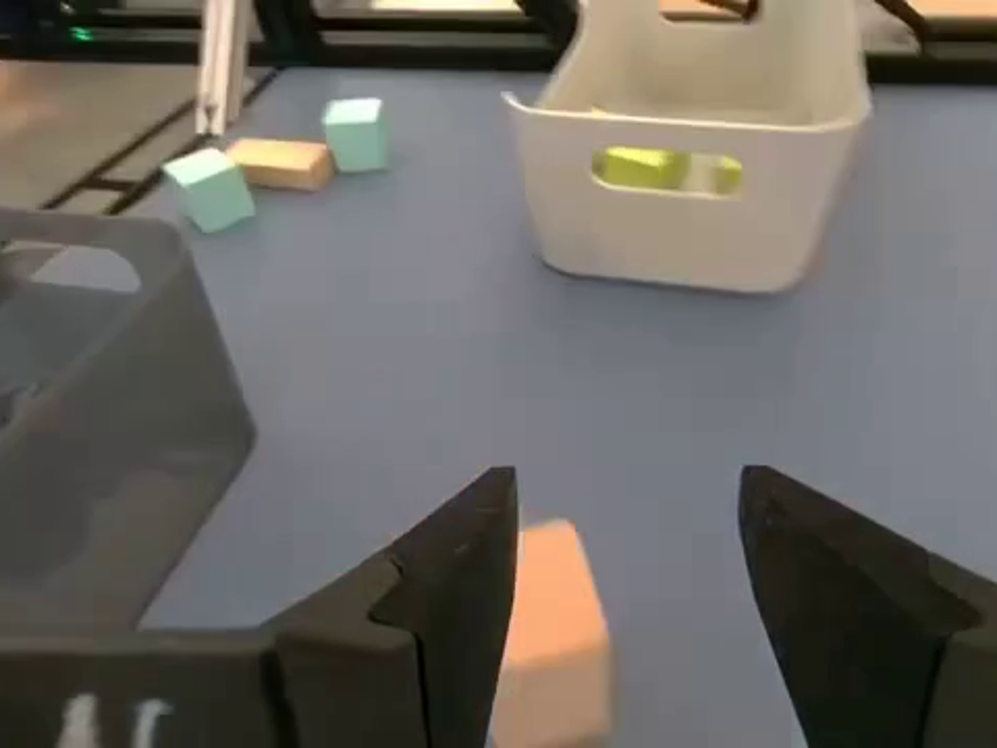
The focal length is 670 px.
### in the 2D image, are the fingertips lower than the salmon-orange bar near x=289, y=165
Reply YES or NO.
YES.

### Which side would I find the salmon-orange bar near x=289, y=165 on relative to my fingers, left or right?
It's left for the salmon-orange bar near x=289, y=165.

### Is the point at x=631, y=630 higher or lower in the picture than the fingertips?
The point at x=631, y=630 is lower in the picture.

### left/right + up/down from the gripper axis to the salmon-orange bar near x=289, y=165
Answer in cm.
Go 16.2cm left and 3.6cm up.

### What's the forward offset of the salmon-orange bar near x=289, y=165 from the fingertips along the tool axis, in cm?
About 29.4cm, forward only.

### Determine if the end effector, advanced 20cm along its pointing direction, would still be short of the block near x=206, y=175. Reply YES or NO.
YES

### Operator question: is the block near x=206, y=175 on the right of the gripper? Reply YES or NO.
NO

